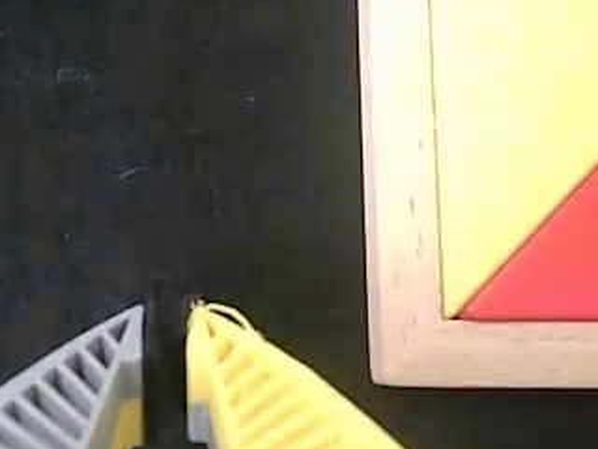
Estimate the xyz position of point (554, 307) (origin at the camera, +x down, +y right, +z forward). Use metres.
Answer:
(0.013, 0.039, 0.137)

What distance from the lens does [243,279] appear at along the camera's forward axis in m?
0.139

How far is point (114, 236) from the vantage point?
0.137m

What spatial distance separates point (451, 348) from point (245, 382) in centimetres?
4.0

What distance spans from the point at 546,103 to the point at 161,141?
61 mm

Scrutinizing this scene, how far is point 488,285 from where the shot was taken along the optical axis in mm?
137

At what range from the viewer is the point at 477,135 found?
0.454 ft

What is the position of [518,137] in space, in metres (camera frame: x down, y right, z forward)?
(-0.014, 0.034, 0.139)

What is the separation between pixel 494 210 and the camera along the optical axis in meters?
0.138

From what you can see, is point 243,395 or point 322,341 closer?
point 243,395

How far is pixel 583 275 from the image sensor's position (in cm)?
13.8

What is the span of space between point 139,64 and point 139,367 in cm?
5.3

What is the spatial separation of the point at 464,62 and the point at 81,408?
79 mm

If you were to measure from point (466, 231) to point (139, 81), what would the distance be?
58 millimetres

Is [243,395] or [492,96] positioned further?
[492,96]

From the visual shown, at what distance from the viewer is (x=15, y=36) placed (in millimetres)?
138

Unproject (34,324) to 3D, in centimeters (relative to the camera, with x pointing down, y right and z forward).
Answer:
(1.6, -4.3, 13.5)

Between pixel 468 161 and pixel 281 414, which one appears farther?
pixel 468 161

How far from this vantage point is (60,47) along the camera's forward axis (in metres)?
0.139

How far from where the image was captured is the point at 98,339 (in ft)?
0.382
